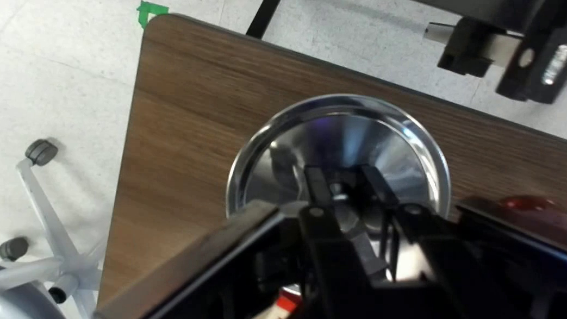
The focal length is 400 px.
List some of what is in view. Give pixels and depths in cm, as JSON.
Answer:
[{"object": "knob", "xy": [340, 195], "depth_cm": 14.7}]

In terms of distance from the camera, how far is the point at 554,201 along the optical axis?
25.3cm

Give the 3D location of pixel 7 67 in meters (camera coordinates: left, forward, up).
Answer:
(0.745, 1.065, 0.248)

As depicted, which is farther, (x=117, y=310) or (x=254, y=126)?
(x=254, y=126)

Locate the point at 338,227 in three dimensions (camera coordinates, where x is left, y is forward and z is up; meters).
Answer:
(-0.016, 0.119, -0.020)

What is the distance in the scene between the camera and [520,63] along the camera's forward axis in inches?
7.46

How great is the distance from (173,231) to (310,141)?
0.173 metres

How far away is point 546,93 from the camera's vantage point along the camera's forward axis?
18.1 centimetres

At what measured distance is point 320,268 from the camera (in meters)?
0.097

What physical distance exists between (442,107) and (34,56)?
1.122m

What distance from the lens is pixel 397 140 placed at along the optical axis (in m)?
0.168

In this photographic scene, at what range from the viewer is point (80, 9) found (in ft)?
3.199

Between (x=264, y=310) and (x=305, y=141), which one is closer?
(x=264, y=310)

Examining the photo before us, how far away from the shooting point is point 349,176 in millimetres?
167

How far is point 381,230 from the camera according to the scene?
0.145 metres

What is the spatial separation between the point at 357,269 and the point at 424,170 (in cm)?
8.7

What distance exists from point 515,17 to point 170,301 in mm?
225

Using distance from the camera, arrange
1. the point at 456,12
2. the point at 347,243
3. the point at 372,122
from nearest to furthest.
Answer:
the point at 347,243 → the point at 372,122 → the point at 456,12
